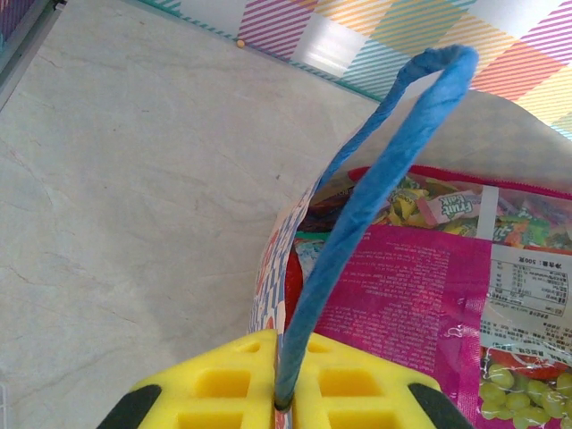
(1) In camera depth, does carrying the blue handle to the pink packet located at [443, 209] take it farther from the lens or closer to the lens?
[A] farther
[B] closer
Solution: [A]
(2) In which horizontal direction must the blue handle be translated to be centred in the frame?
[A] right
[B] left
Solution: [B]
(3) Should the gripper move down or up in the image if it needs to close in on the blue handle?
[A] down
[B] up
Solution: [B]
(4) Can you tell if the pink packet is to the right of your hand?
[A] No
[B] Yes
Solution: [B]
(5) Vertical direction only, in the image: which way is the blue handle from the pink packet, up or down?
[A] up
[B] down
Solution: [A]
